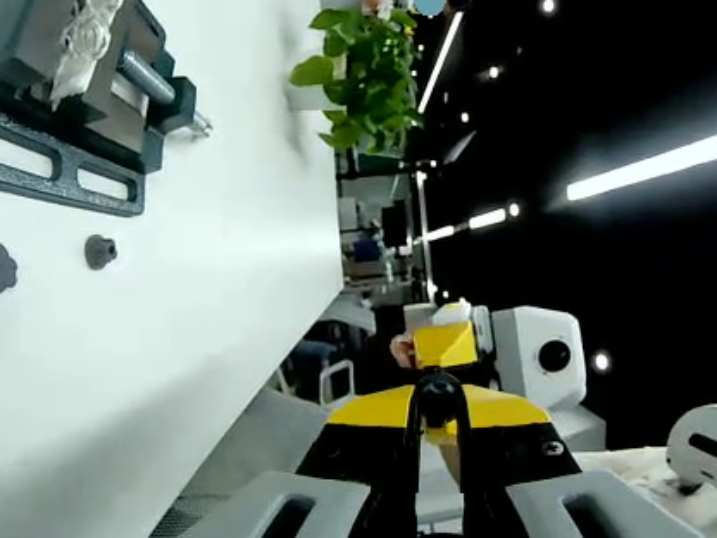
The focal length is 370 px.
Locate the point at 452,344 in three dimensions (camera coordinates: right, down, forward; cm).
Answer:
(3.8, 3.1, 14.5)

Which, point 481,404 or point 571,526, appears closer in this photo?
point 571,526

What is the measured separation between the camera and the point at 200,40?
10.84 inches

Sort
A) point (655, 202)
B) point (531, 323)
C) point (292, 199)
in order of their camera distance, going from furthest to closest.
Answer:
point (655, 202), point (292, 199), point (531, 323)

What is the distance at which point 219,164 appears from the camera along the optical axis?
14.11 inches

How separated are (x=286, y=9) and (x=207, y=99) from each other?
0.489m

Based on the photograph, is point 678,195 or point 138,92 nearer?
point 138,92

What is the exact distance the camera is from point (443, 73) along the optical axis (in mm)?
5147

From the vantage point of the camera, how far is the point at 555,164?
3401 mm

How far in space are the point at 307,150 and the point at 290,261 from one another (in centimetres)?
42.8

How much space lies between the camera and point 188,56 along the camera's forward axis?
0.848 ft

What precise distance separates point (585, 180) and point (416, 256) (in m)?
3.347

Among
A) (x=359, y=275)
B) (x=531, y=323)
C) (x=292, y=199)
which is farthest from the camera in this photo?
(x=359, y=275)

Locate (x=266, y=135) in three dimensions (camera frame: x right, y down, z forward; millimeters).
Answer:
(-155, -209, 548)

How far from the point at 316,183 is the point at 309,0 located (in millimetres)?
595

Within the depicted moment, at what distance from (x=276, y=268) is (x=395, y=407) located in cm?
51.1

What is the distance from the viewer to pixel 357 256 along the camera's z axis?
5.134 m

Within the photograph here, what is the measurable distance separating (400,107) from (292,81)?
235mm

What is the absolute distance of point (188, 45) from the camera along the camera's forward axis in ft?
0.830

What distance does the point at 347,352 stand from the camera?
292.3 centimetres

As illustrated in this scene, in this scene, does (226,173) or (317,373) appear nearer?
(226,173)

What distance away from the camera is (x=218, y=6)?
0.297 m

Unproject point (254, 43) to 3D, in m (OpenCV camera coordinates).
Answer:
(-0.167, -0.315, 0.442)
